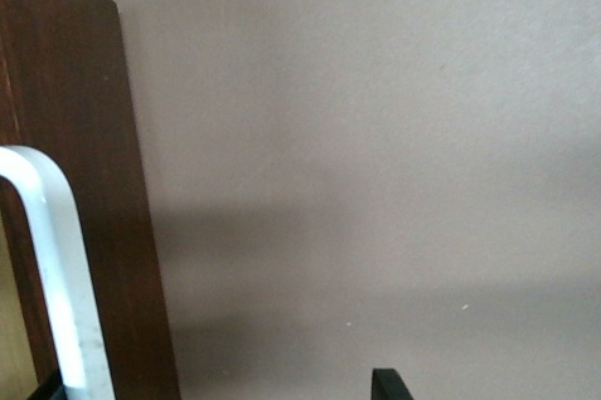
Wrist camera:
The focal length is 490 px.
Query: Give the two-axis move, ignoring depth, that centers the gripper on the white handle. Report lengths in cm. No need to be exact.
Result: 5 left / 7 up
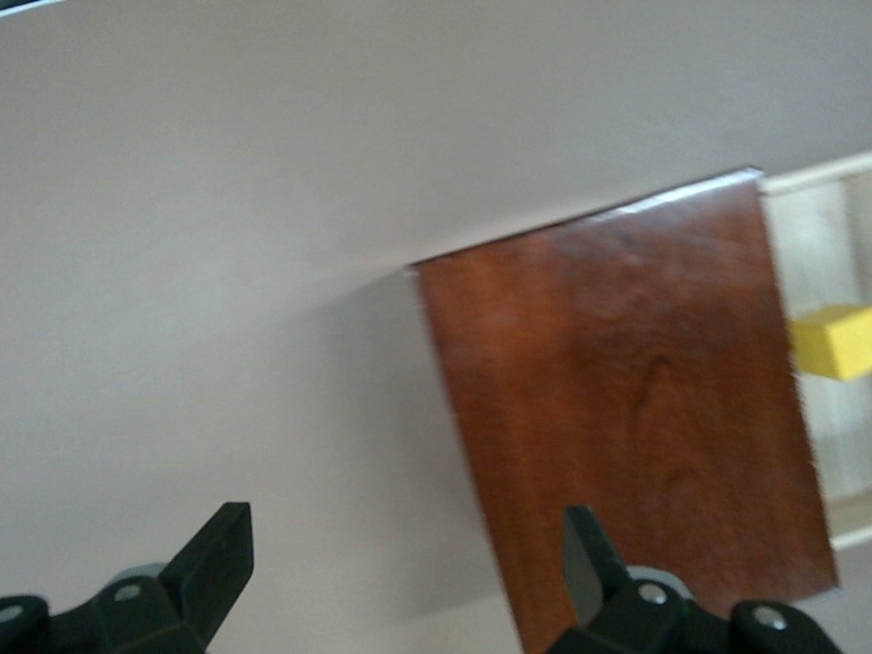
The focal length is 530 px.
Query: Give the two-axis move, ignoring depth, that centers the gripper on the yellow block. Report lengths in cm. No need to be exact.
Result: 34 right / 3 up
